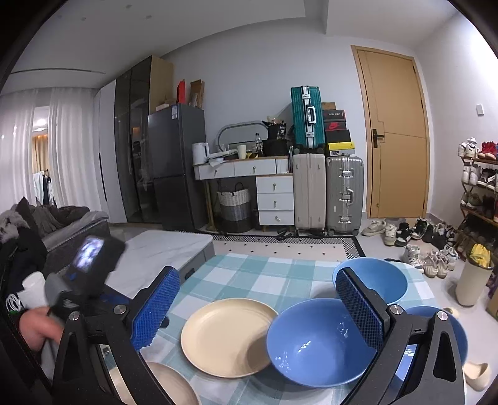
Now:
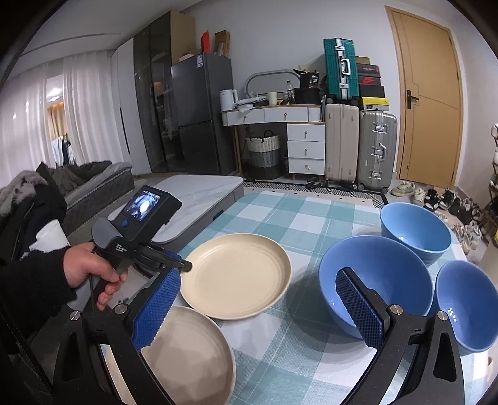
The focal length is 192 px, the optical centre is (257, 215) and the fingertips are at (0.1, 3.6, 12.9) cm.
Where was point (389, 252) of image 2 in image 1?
[337, 313]
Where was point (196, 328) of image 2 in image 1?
[171, 381]
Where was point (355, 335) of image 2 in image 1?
[310, 385]
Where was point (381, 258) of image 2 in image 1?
[330, 318]
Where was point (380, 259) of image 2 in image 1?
[329, 319]
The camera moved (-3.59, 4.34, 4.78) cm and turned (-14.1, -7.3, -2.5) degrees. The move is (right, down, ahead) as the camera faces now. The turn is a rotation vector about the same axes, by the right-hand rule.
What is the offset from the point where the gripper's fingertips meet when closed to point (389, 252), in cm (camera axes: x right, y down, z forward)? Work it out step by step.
Match in image 1: (337, 313)
Lens distortion: too large to triangulate
Depth ≈ 24.0 cm
Right of the camera ≈ 20.4 cm
Down from the camera ≈ 5.7 cm
Offset = (right, down, depth) − fingertips = (20.4, 5.7, 24.0) − (0.1, 3.6, 12.9) = (20.3, 2.1, 11.1) cm
Would closing now pinch that exact spot? no
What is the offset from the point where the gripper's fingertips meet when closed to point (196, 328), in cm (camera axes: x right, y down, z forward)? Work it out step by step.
Match in image 1: (171, 381)
Lens distortion: too large to triangulate
Depth ≈ 22.8 cm
Right of the camera ≈ -8.7 cm
Down from the camera ≈ 16.0 cm
Offset = (right, down, depth) − fingertips = (-8.7, 16.0, 22.8) − (0.1, 3.6, 12.9) = (-8.8, 12.4, 9.9) cm
Would closing now pinch that exact spot? no
